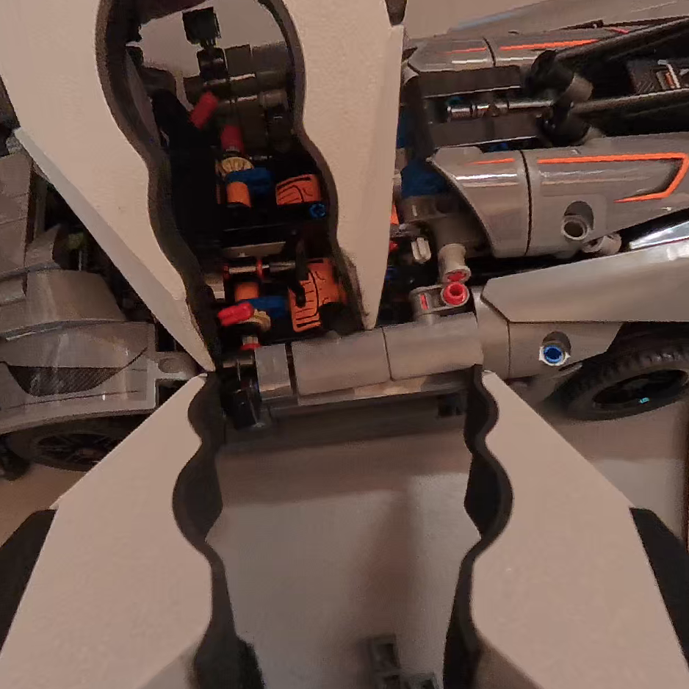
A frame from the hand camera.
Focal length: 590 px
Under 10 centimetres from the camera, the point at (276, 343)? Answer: no
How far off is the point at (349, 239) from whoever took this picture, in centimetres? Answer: That's 13.7 centimetres.
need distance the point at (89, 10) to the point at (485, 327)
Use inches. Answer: Somewhere around 4.2 inches.
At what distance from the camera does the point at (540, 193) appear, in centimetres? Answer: It's about 14.9 centimetres away.
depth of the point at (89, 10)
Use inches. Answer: The depth is 4.7 inches.
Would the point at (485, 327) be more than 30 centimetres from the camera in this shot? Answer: no
